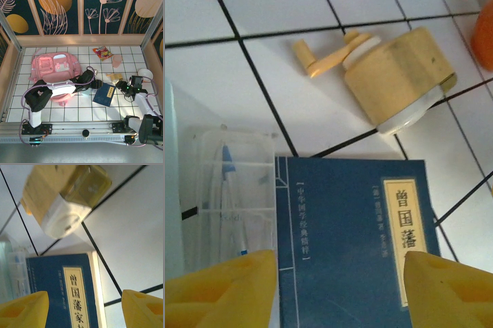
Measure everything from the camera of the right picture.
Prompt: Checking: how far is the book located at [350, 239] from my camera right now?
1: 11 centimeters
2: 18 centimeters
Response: 2: 18 centimeters

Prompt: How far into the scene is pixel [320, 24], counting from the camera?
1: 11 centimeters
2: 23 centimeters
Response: 2: 23 centimeters

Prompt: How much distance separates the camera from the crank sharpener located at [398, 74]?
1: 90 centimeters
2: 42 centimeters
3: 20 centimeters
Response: 3: 20 centimeters

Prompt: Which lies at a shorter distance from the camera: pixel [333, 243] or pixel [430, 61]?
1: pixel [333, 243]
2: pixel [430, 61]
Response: 1: pixel [333, 243]

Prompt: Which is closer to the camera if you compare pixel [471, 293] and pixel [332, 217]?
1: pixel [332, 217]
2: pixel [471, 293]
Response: 2: pixel [471, 293]

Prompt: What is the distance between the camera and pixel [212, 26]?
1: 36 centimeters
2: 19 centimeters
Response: 2: 19 centimeters

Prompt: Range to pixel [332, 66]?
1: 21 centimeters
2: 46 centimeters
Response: 1: 21 centimeters

